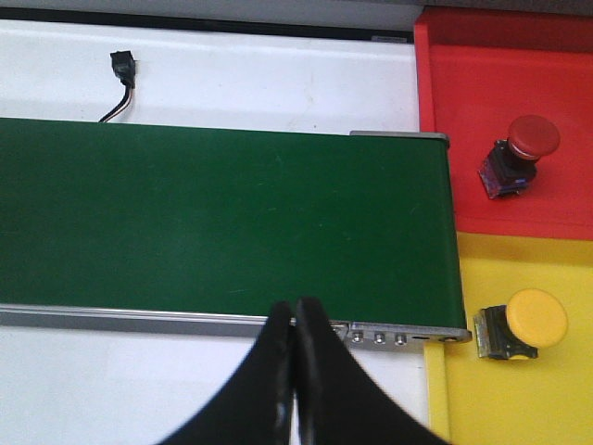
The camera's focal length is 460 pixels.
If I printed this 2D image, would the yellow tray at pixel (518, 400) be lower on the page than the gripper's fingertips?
yes
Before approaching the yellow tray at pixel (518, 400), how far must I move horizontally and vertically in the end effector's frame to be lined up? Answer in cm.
right 16.3 / down 18.0
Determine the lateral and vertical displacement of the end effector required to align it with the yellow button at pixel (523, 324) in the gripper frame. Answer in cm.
right 14.2 / down 9.9
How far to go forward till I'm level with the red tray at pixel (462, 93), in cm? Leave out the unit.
38.8
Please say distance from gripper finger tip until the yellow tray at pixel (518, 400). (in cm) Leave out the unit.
29.9
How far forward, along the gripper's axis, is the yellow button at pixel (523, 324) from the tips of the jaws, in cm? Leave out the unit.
15.2
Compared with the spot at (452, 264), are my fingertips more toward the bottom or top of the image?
bottom
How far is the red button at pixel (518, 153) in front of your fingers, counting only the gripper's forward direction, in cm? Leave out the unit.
25.7
